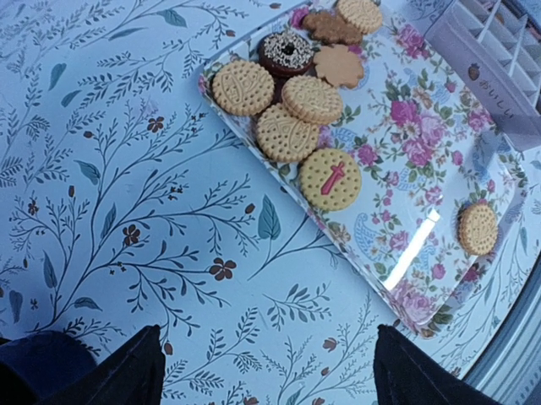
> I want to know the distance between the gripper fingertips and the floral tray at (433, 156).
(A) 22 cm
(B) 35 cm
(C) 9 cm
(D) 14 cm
A
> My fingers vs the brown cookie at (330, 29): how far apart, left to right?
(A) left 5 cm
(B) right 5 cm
B
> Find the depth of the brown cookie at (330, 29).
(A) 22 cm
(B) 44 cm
A
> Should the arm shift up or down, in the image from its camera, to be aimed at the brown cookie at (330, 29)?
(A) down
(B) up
B
